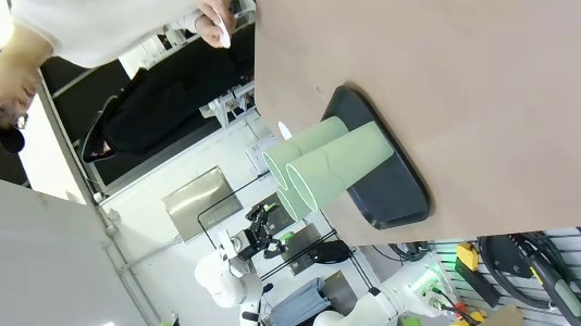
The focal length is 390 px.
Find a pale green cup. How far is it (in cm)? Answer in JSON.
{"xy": [321, 173], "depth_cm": 56.6}
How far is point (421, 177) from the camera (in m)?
0.58
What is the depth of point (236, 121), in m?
4.74
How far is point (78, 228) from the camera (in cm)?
353.0
